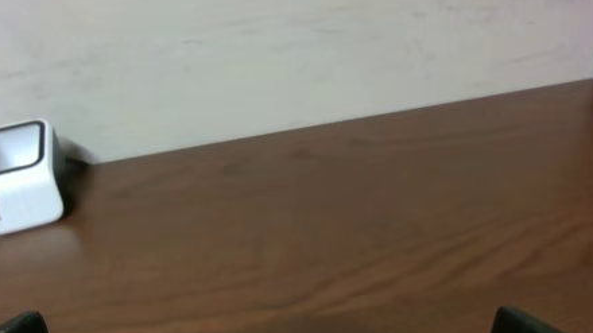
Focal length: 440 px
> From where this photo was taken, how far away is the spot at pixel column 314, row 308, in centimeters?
32.1 cm or so.
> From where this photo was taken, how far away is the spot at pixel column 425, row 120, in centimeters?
60.2 cm or so.
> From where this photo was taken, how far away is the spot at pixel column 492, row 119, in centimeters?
58.5 cm or so.
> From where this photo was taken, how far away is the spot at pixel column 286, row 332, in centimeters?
30.2 cm or so.
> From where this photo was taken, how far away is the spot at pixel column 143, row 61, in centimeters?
53.6 cm or so.
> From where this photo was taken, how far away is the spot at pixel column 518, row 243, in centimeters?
36.6 cm or so.
